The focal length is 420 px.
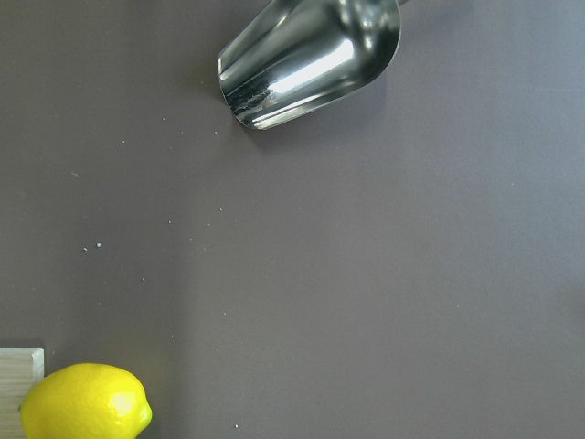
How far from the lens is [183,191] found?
0.351 meters

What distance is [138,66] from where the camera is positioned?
0.349 m

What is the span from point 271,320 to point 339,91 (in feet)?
0.642

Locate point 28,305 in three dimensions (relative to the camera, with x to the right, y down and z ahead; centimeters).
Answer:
(-21.5, 7.1, 34.2)

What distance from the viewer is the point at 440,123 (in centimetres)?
36.7

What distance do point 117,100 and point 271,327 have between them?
0.747 ft

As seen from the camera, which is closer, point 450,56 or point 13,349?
point 13,349

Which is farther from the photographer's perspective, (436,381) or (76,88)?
(436,381)

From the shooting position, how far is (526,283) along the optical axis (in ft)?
1.224

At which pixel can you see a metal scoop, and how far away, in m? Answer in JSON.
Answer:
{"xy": [312, 59], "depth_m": 0.332}

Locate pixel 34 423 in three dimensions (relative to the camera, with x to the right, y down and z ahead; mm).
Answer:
(-182, 145, 295)

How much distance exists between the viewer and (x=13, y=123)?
34.1 centimetres

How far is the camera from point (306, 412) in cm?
35.9

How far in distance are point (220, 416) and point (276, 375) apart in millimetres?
57

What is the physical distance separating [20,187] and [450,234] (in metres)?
0.360

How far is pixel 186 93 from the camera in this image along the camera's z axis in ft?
1.153

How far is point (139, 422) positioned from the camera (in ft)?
1.011
